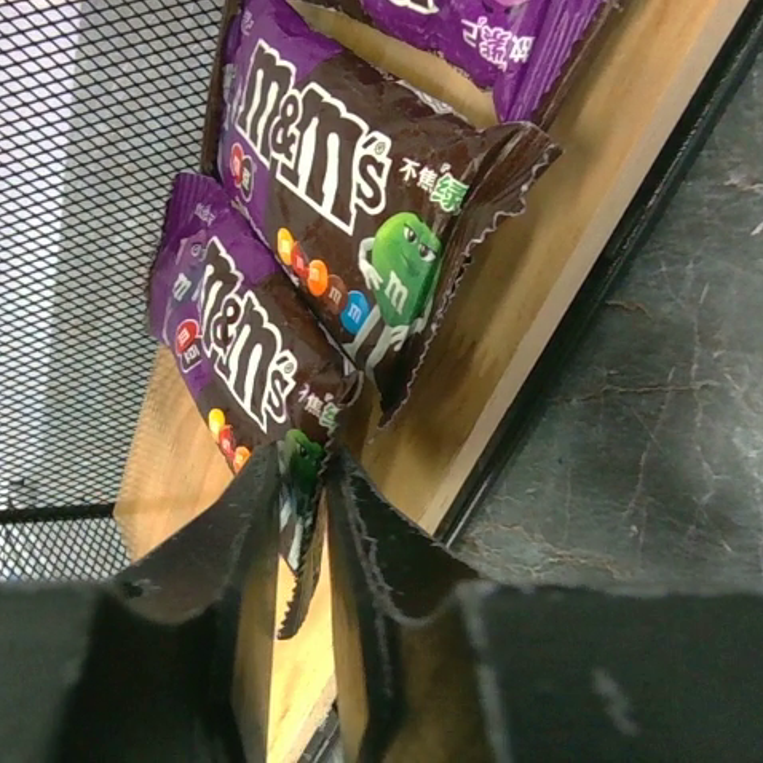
How far the fingers are from the purple bag at (251,340)?
A: 2 cm
B: 3 cm
B: 3 cm
Robot, how far are your fingertips from the brown bag at (339,173)?
A: 6 cm
B: 4 cm
A: 6 cm
